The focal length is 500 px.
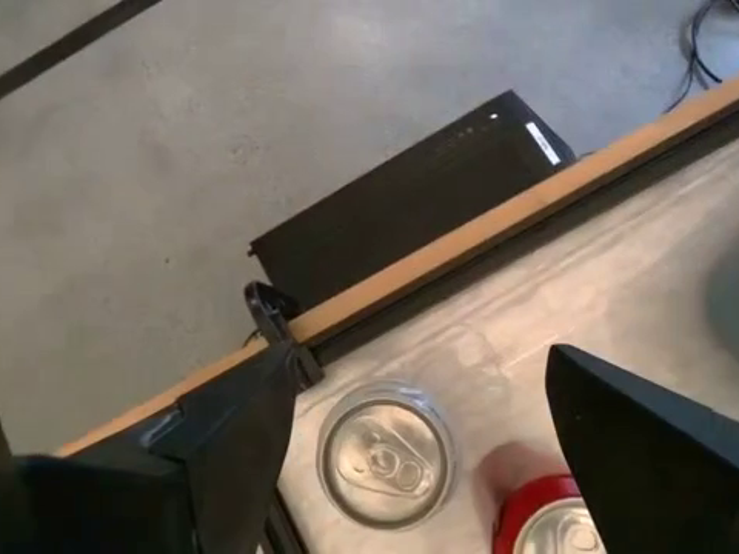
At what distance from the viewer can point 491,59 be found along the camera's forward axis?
131.1 cm

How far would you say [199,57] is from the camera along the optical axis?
56.98 inches

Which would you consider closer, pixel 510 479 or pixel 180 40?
pixel 510 479

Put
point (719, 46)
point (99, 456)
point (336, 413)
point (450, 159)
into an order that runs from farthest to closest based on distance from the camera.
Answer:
point (719, 46), point (450, 159), point (336, 413), point (99, 456)

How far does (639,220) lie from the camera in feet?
1.118

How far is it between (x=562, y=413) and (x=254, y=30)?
157.1cm

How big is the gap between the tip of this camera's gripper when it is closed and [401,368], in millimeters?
239

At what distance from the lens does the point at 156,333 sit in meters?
1.320

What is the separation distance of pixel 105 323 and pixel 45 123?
2.190ft

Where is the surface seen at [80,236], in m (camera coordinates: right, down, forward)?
(-0.827, -0.116, 1.408)

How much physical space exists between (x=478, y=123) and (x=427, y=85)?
637 mm

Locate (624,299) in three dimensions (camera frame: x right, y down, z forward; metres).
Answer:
(0.170, 0.015, 0.333)

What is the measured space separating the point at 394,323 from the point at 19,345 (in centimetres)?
145.4

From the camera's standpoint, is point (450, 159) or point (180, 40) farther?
point (180, 40)

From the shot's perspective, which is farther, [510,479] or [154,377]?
[154,377]

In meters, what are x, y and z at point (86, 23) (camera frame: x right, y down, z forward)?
(-0.884, -0.791, 1.538)

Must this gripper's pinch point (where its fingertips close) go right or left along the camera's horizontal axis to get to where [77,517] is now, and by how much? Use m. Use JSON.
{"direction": "left", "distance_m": 0.033}

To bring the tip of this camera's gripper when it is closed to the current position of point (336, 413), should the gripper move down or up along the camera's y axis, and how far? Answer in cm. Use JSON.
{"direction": "down", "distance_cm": 4.2}

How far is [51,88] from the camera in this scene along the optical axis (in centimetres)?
151.4

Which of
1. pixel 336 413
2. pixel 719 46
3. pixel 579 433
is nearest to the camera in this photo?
pixel 579 433

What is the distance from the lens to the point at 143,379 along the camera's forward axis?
1.302 meters

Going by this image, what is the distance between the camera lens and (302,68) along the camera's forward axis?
4.553 ft

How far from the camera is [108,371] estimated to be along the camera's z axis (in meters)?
1.321

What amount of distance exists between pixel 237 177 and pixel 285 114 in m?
0.218

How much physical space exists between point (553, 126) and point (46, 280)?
1.444m

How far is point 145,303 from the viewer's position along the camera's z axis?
1340 mm

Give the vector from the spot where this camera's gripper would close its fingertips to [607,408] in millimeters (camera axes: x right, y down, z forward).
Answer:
(30, 1, -28)
